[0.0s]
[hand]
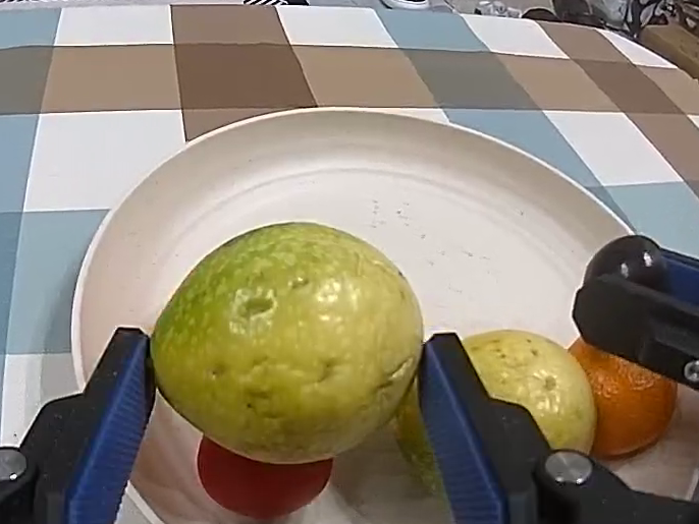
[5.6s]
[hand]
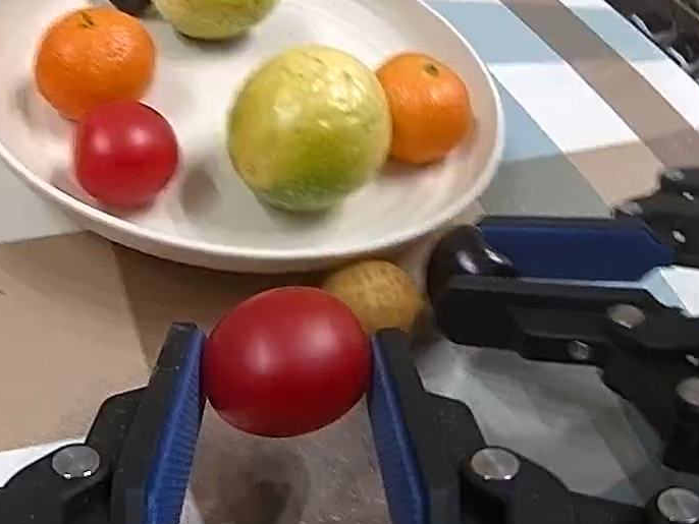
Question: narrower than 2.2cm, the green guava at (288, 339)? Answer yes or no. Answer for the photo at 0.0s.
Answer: no

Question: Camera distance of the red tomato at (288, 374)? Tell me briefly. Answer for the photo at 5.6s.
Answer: 10.6cm, roughly.

